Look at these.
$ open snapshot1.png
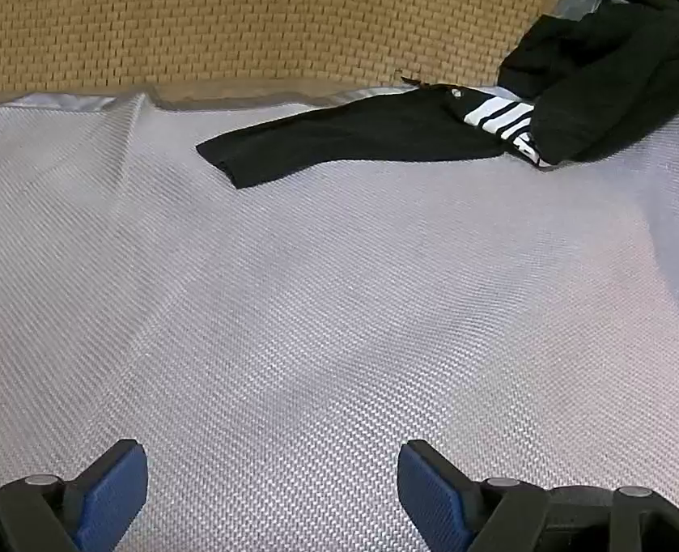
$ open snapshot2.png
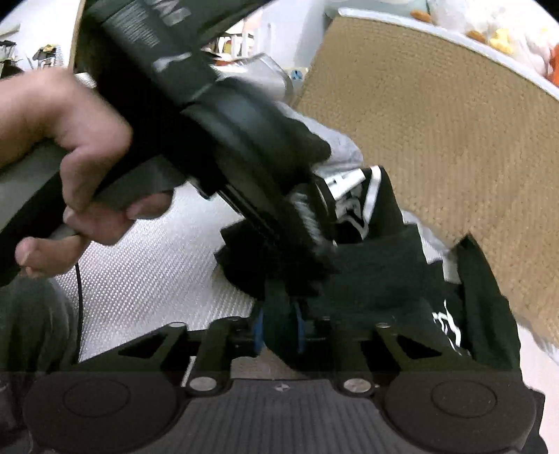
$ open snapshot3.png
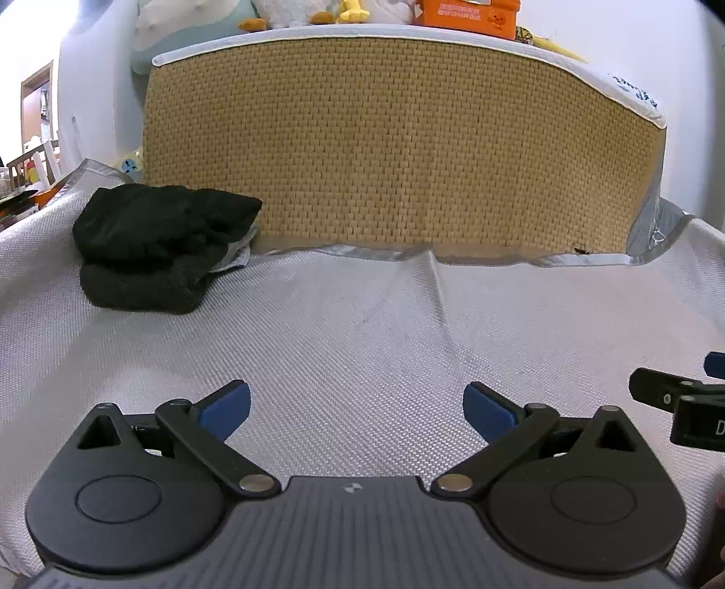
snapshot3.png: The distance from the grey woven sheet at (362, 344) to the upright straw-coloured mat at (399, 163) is 12 inches.
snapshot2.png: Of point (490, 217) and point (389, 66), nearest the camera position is point (490, 217).
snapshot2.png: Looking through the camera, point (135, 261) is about 9 inches away.
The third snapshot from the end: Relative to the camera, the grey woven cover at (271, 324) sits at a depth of 16 inches.
